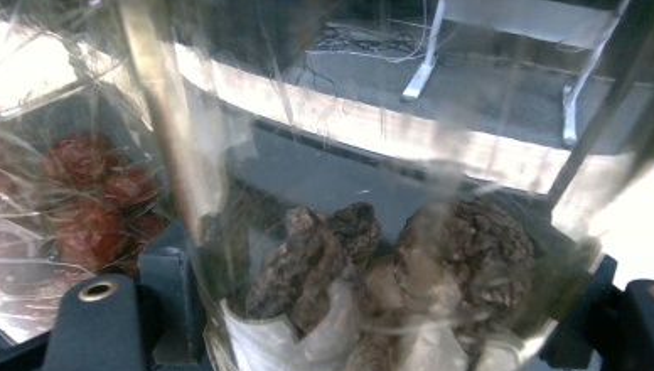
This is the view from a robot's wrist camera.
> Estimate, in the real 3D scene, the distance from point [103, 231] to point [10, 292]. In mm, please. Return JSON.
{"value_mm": 26}
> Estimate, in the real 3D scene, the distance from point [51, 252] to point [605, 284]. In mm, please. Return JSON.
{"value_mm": 128}
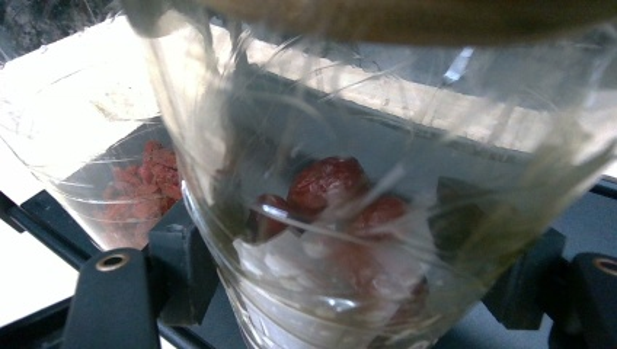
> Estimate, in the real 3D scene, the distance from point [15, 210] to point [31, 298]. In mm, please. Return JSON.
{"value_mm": 55}
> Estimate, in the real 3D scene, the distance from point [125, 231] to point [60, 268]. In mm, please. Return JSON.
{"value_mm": 97}
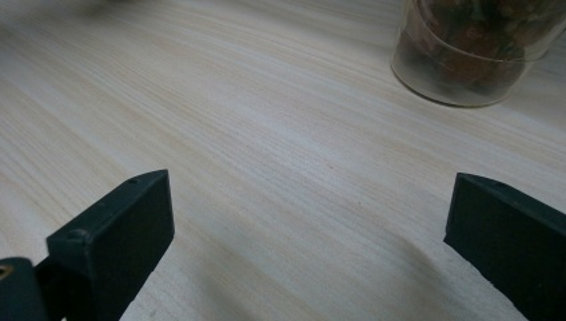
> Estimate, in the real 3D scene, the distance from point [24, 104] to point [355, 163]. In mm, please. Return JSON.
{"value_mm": 188}
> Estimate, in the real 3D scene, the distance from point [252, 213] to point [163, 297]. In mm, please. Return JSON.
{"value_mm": 43}
